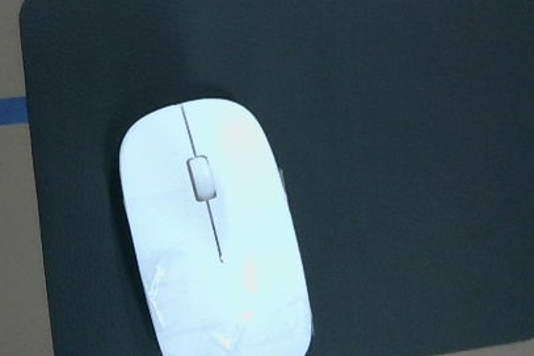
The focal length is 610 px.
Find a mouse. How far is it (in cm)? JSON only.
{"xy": [214, 237], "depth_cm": 23.4}
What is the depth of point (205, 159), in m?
0.232
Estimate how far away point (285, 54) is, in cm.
24.5
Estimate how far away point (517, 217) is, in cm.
26.3
